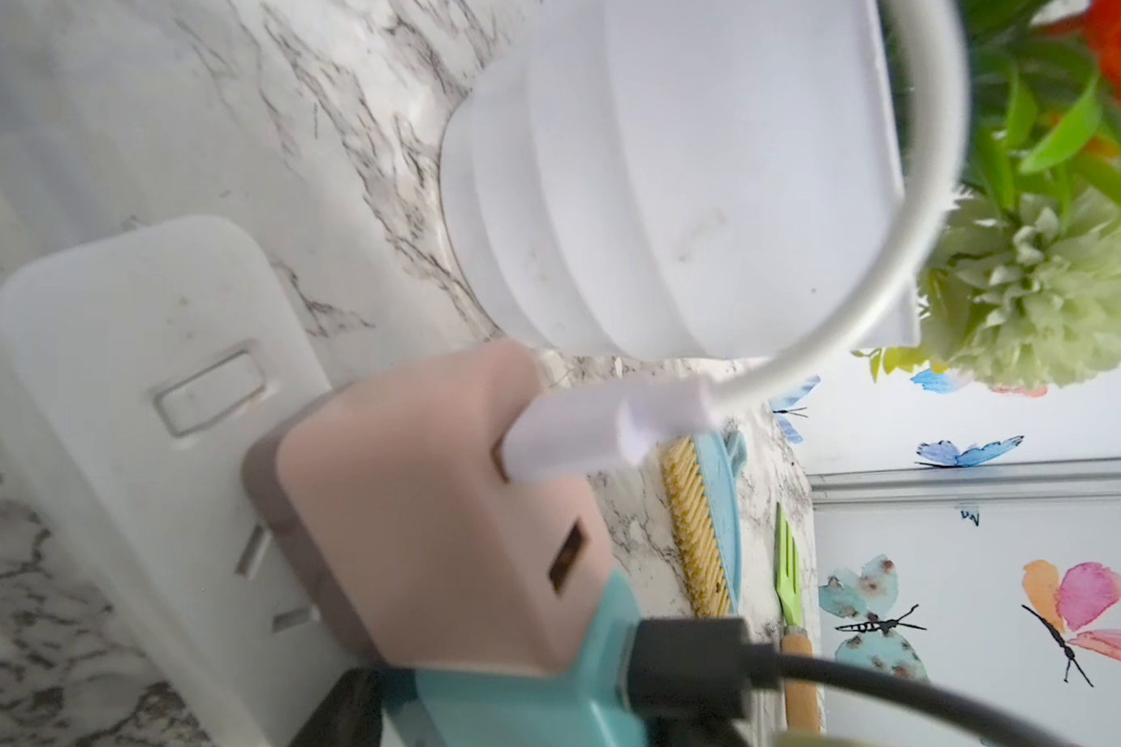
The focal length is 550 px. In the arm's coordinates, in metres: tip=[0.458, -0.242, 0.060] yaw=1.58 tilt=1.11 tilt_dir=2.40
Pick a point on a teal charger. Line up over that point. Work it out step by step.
Teal charger: at (545, 741)
Spot straight below the gripper: (506, 692)
Offset right in the image ≈ -0.009 m, ignoring height (the point only appears right of the landing spot because of the viewpoint)
Offset up in the image ≈ -0.002 m
Image right, in the arm's axes = (cos(yaw), sin(yaw)) = (cos(1.58), sin(1.58)) = (-0.009, 1.000)
Image up, in the arm's axes = (-sin(yaw), cos(yaw)) = (-1.000, -0.009)
Move = offset right × image right + offset up × image up = -0.009 × (-0.009, 1.000) + (-0.002) × (-1.000, -0.009) = (0.002, -0.009) m
Goal = tip + move = (0.458, -0.242) + (0.002, -0.009) = (0.460, -0.251) m
Distance to move = √(0.002² + (-0.009)²) = 0.009 m
Lined up to begin with (within 0.02 m)? 0.009 < 0.02, so yes
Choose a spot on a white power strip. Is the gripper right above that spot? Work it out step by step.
White power strip: at (134, 359)
Spot straight below the gripper: (506, 692)
Offset right in the image ≈ -0.050 m
Offset up in the image ≈ 0.053 m
Image right, in the arm's axes = (cos(yaw), sin(yaw)) = (cos(1.58), sin(1.58)) = (-0.009, 1.000)
Image up, in the arm's axes = (-sin(yaw), cos(yaw)) = (-1.000, -0.009)
Move = offset right × image right + offset up × image up = -0.050 × (-0.009, 1.000) + 0.053 × (-1.000, -0.009) = (-0.053, -0.050) m
Goal = tip + move = (0.458, -0.242) + (-0.053, -0.050) = (0.405, -0.292) m
Distance to move = √((-0.053)² + (-0.050)²) = 0.073 m
Lined up (within 0.02 m)? 0.073 ≥ 0.02, so no
